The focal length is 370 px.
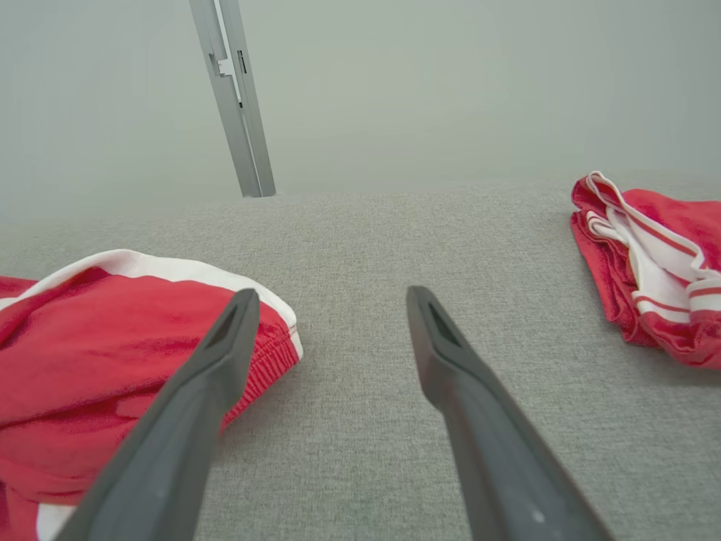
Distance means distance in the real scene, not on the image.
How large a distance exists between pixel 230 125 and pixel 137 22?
0.220 metres

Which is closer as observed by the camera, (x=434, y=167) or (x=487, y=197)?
(x=487, y=197)

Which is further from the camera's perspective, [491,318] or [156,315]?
[491,318]

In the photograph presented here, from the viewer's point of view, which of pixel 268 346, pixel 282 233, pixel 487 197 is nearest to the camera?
pixel 268 346

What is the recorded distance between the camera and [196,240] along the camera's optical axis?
34.0 centimetres

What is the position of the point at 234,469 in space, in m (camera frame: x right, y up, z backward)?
(-0.059, -0.095, -0.170)

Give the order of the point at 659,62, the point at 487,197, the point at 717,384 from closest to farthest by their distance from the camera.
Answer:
the point at 717,384
the point at 487,197
the point at 659,62

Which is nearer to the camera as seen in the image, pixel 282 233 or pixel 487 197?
pixel 282 233

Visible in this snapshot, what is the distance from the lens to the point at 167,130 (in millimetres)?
679

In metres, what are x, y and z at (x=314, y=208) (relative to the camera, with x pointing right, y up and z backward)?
(-0.048, 0.065, -0.390)

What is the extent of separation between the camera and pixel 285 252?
310mm

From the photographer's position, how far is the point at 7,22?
0.563 m

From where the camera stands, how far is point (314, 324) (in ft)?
0.787

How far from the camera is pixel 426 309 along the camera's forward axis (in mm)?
99

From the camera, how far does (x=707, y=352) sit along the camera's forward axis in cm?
18.0

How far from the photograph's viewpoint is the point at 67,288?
20.5cm

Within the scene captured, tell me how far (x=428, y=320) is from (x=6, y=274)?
42.0 cm

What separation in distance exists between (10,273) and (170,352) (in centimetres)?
29.5

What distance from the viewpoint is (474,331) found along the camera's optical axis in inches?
9.08

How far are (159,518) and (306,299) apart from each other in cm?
20.9

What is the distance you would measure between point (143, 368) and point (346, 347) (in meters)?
0.112

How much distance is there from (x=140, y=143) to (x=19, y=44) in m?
0.261

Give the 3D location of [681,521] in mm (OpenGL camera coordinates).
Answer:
(127, -100, -153)
